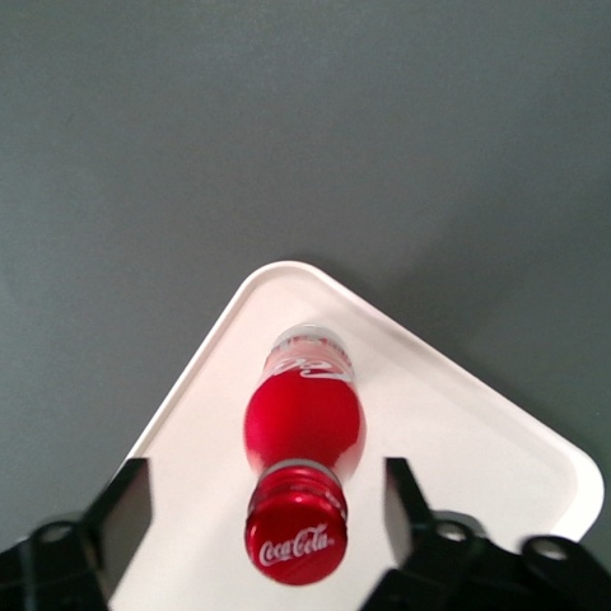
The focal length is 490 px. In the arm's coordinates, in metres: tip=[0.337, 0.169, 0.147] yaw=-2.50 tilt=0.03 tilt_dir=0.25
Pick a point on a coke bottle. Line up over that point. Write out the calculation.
Coke bottle: at (303, 414)
Going straight down, the gripper lands at: (261, 474)
Offset right in the picture ≈ 0.013 m
Offset up in the picture ≈ 0.009 m
Picture right, in the arm's axes = (cos(yaw), sin(yaw)) = (cos(-2.50), sin(-2.50)) = (-0.801, -0.598)
Picture up, in the arm's axes = (-sin(yaw), cos(yaw)) = (0.598, -0.801)
Move = offset right × picture right + offset up × picture up = 0.013 × (-0.801, -0.598) + 0.009 × (0.598, -0.801) = (-0.005, -0.015) m
Target = tip + move = (0.337, 0.169) + (-0.005, -0.015) = (0.332, 0.154) m
Length of the move = √((-0.005)² + (-0.015)²) = 0.016 m
Lined up to begin with (within 0.02 m)? 0.016 < 0.02, so yes
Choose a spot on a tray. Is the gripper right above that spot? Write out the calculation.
Tray: at (452, 433)
Going straight down, the gripper lands at: (261, 474)
Offset right in the picture ≈ 0.106 m
Offset up in the picture ≈ -0.048 m (as if seen from straight overhead; perspective puts the point's pixel above the landing spot)
Picture right, in the arm's axes = (cos(yaw), sin(yaw)) = (cos(-2.50), sin(-2.50)) = (-0.801, -0.598)
Picture up, in the arm's axes = (-sin(yaw), cos(yaw)) = (0.598, -0.801)
Move = offset right × picture right + offset up × picture up = 0.106 × (-0.801, -0.598) + (-0.048) × (0.598, -0.801) = (-0.114, -0.025) m
Target = tip + move = (0.337, 0.169) + (-0.114, -0.025) = (0.223, 0.144) m
Length of the move = √((-0.114)² + (-0.025)²) = 0.117 m
Lined up (within 0.02 m)? 0.117 ≥ 0.02, so no
